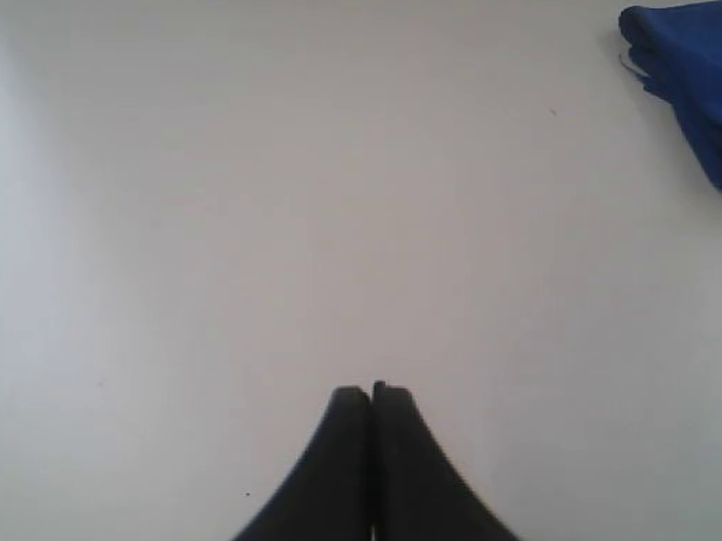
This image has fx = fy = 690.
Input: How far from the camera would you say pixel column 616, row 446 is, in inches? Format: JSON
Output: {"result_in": 9.6}
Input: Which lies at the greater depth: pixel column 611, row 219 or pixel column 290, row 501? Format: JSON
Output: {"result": "pixel column 611, row 219"}
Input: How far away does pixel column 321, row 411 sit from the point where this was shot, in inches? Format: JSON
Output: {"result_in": 10.2}
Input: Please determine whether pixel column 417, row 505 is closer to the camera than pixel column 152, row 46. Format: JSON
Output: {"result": true}
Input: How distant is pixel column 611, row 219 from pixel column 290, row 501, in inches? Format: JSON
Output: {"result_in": 11.1}
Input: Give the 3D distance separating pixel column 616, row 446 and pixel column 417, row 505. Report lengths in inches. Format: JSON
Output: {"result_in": 7.3}
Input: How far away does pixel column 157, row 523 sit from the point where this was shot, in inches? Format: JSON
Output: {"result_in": 9.1}
